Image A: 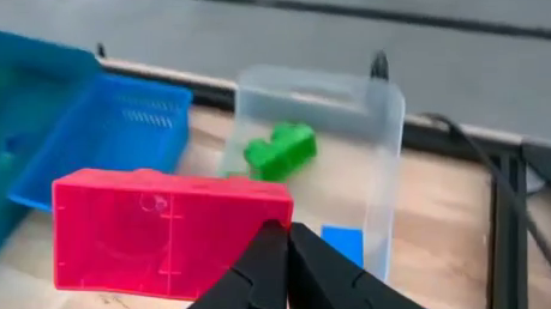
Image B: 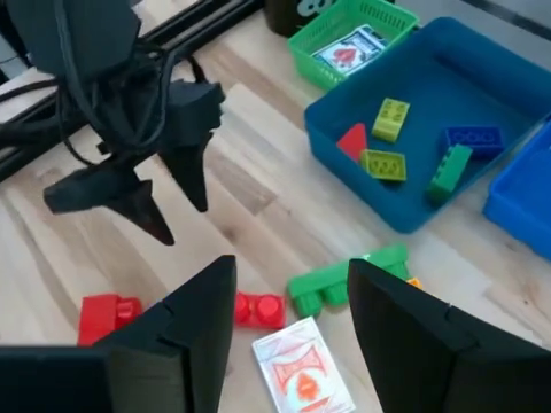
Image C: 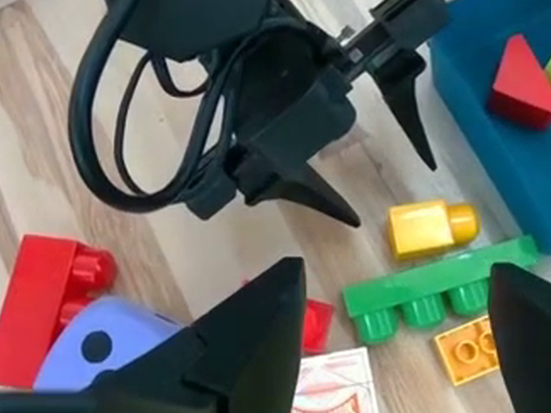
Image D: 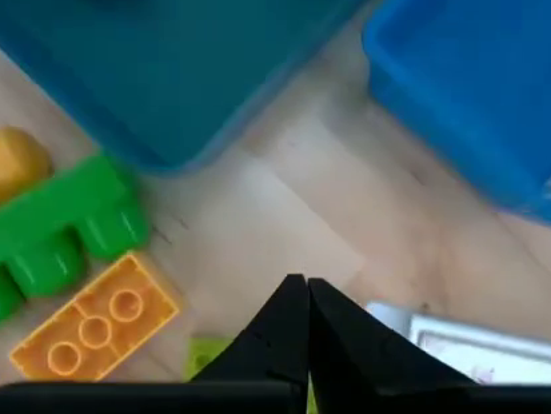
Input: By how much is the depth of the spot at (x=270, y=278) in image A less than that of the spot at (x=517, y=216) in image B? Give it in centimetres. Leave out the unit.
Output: 31.4
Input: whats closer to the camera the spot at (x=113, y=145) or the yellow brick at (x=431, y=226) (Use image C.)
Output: yellow brick at (x=431, y=226)
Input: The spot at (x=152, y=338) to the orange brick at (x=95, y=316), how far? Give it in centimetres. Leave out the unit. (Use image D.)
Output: 3.2
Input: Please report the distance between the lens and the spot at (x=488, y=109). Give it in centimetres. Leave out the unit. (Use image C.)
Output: 39.2
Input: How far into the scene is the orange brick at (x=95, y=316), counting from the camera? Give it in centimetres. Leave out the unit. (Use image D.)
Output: 16.9
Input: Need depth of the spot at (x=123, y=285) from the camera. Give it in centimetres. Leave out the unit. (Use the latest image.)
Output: 17.2
